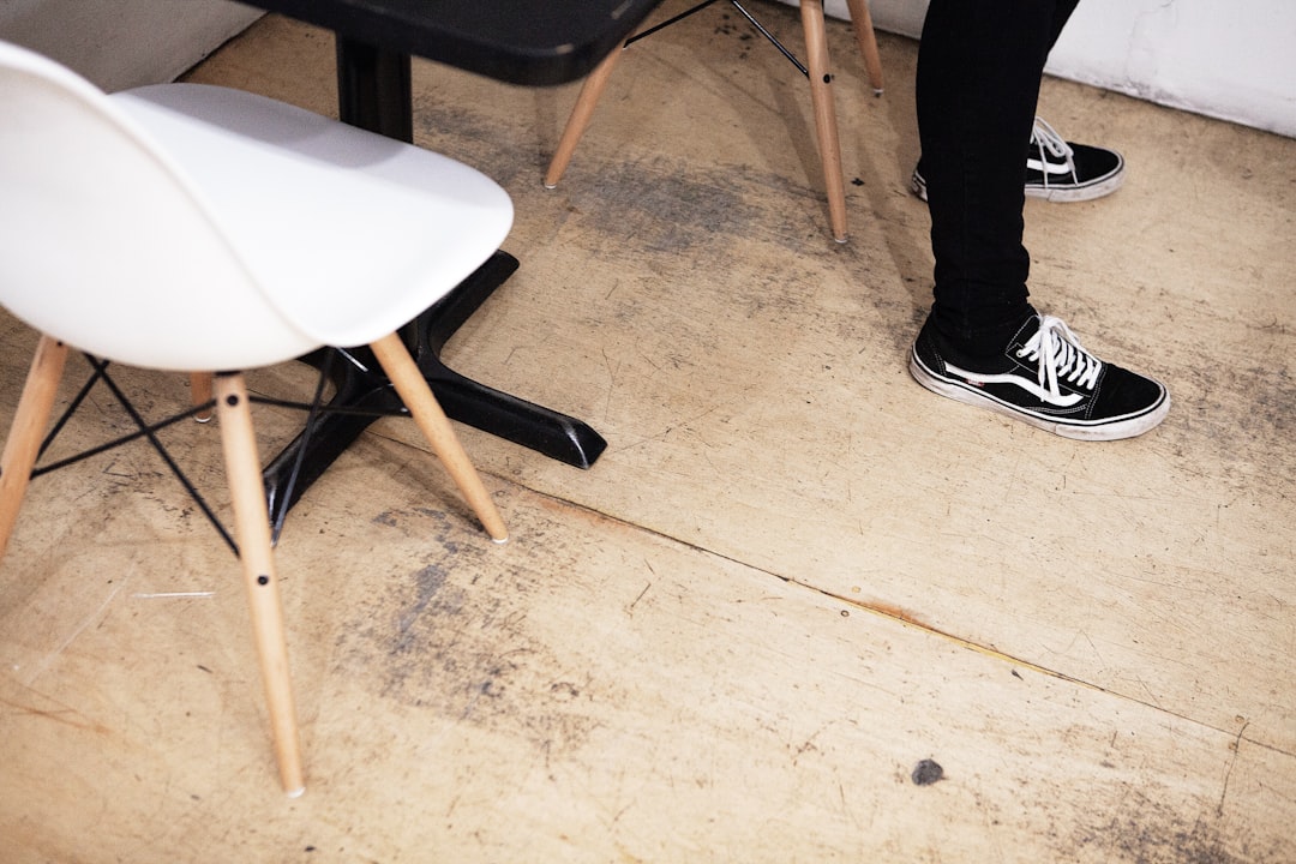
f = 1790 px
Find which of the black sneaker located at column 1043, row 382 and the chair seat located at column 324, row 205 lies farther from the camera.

the black sneaker

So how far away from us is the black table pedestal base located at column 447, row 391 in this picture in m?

about 1.82 m

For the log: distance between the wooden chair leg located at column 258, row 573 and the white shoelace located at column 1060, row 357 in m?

about 0.91 m

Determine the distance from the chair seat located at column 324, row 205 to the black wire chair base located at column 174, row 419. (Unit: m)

about 0.22 m

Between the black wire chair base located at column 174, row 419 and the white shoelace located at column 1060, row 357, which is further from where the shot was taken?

the white shoelace

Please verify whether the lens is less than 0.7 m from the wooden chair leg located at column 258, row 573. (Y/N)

N

